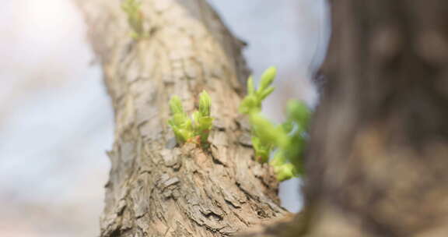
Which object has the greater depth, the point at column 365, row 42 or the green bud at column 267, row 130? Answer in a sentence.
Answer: For the point at column 365, row 42 versus the green bud at column 267, row 130, the deeper object is the green bud at column 267, row 130.
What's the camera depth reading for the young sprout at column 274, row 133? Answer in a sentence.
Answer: The camera is separated from the young sprout at column 274, row 133 by 287 mm.
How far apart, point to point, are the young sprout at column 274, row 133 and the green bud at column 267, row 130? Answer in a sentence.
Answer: The estimated distance from the green bud at column 267, row 130 to the young sprout at column 274, row 133 is 4 mm.
